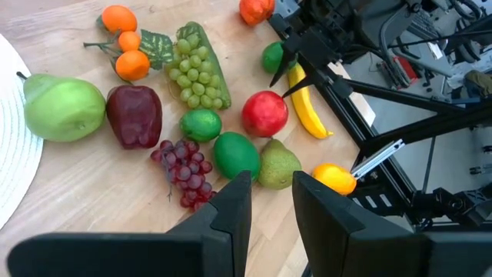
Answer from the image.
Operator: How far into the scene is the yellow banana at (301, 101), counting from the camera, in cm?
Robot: About 54.0 centimeters.
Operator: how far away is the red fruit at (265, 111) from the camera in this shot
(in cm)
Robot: Maybe 40.4 centimeters.
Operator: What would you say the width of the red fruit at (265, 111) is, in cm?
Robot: Probably around 7.7 centimeters.
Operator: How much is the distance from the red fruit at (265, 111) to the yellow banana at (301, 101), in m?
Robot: Straight line: 0.167 meters.
